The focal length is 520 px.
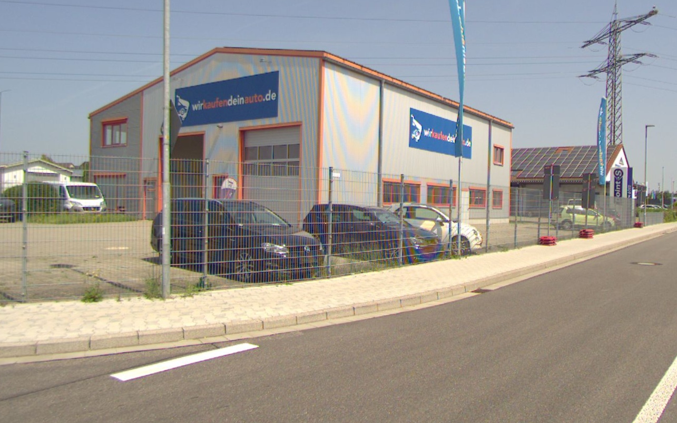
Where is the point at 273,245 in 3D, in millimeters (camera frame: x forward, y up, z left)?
(9625, -603, 1193)

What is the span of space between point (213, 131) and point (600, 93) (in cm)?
2242

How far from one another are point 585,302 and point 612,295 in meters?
1.04

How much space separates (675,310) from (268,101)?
64.7 ft

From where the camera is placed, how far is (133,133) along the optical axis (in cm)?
3144

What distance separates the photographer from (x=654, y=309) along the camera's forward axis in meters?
7.56

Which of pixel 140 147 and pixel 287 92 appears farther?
pixel 140 147

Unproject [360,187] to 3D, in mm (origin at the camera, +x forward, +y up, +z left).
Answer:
(24909, 1121, -1081)

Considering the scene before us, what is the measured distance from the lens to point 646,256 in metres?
15.5

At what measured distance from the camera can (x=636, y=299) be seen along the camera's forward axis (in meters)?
8.39

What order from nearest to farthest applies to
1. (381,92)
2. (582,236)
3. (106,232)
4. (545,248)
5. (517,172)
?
(545,248) < (106,232) < (582,236) < (381,92) < (517,172)

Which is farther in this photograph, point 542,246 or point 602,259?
point 542,246

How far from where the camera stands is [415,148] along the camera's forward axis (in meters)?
29.0

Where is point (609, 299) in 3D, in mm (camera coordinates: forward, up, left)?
(8300, -1387, -4414)

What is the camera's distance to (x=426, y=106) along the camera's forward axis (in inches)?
1169

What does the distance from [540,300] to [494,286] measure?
5.47ft

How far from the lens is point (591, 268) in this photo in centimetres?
1255

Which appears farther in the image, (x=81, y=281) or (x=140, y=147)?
(x=140, y=147)

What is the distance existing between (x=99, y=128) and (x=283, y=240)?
28769mm

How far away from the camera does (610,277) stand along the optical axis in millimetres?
10917

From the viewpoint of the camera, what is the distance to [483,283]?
10.5 meters

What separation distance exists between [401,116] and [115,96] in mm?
17728

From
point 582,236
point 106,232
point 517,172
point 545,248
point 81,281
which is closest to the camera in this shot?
point 81,281
